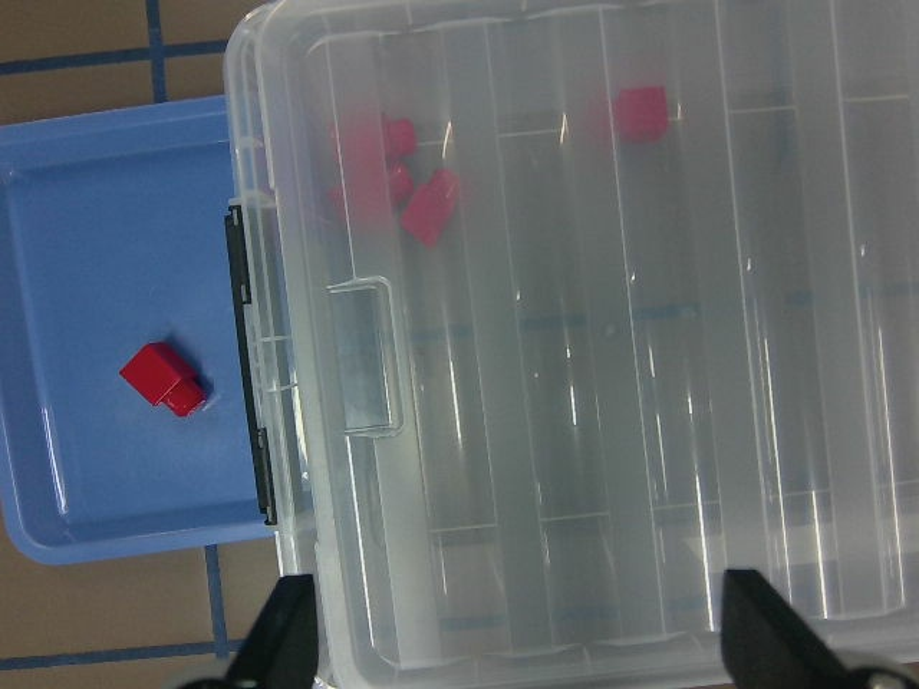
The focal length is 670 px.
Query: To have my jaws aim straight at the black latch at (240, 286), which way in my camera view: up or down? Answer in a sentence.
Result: Shift up, then it points at the black latch at (240, 286).
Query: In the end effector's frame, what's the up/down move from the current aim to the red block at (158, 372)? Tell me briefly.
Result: Just 0.1 cm up.
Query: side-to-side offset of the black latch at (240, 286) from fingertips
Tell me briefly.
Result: Around 12.8 cm to the left.
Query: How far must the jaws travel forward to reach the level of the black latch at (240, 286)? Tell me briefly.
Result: Close to 18.9 cm.
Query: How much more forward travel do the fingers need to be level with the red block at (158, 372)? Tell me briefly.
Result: Something like 33.2 cm.
